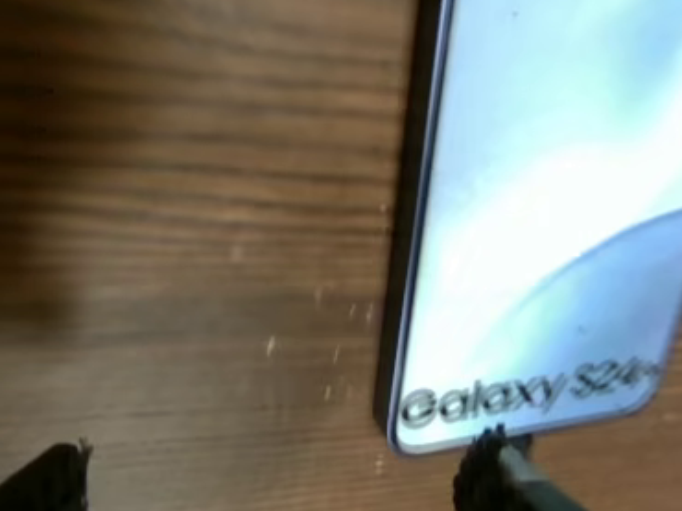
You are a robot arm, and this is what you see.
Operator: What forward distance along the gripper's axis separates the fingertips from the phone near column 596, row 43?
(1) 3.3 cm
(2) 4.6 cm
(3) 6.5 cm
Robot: 2
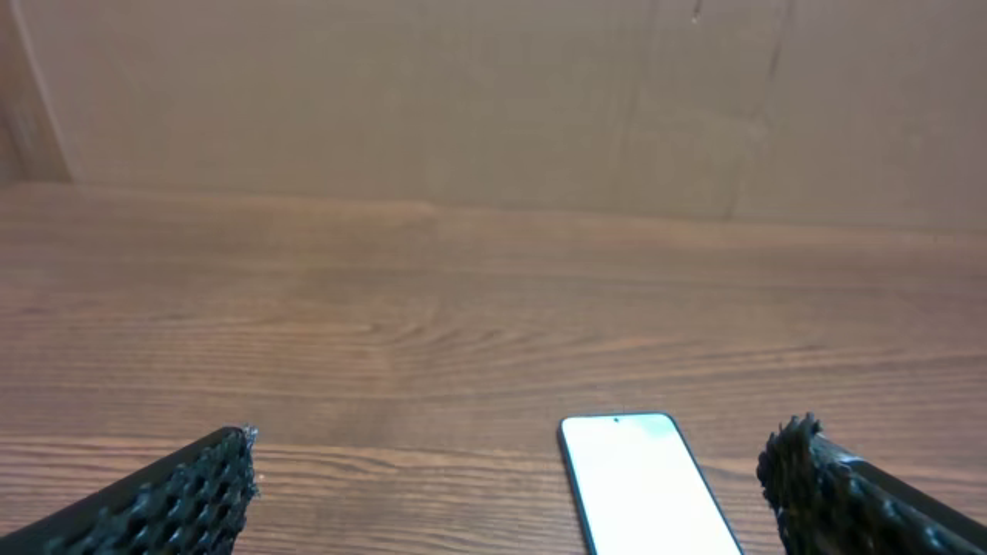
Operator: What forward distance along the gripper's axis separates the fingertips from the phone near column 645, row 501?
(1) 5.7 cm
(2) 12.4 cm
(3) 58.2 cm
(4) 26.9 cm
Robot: 2
